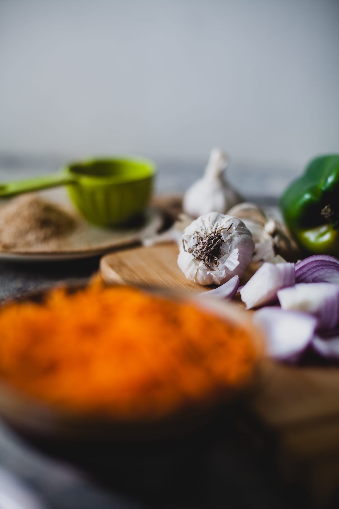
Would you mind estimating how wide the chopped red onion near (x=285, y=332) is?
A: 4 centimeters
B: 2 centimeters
A: 4 centimeters
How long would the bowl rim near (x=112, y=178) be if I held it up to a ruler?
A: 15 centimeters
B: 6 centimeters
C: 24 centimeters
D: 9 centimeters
D: 9 centimeters
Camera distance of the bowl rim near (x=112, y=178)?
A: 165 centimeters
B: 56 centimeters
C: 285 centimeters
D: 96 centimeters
B: 56 centimeters
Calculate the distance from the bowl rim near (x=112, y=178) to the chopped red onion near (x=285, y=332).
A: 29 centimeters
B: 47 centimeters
A: 29 centimeters
